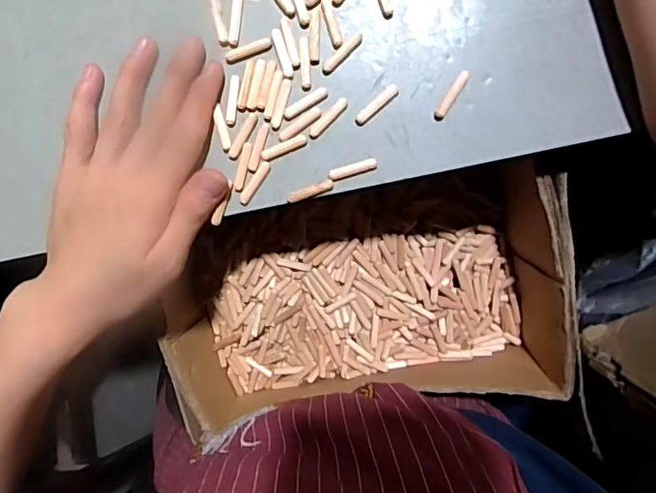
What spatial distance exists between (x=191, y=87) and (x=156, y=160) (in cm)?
4.9

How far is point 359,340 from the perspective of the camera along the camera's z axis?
432 mm

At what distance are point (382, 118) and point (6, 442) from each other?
1.018ft

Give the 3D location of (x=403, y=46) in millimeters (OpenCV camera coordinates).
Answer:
(44, -119, 300)

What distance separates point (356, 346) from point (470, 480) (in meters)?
0.186

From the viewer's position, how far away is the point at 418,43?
0.982 feet

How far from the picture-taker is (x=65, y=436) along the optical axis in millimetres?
1065

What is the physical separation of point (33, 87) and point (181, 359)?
22.7 centimetres

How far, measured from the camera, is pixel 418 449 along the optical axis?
27.3 cm

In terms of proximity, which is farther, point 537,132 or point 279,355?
point 279,355

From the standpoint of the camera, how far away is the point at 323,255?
16.42 inches

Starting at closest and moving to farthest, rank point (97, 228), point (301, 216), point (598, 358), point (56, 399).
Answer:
point (97, 228) → point (301, 216) → point (598, 358) → point (56, 399)

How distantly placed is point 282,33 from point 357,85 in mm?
55

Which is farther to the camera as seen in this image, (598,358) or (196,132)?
(598,358)

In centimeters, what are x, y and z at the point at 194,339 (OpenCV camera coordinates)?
(-11.6, 8.1, 42.6)

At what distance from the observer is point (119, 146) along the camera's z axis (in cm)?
29.8

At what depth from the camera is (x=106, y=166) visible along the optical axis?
29.7cm

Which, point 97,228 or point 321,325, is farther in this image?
point 321,325

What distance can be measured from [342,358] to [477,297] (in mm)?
131

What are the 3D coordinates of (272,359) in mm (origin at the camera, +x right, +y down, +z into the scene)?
(-52, 105, 458)

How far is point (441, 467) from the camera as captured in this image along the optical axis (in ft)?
0.857

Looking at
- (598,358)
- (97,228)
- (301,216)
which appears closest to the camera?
(97,228)

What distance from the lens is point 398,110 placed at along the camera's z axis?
0.303 meters
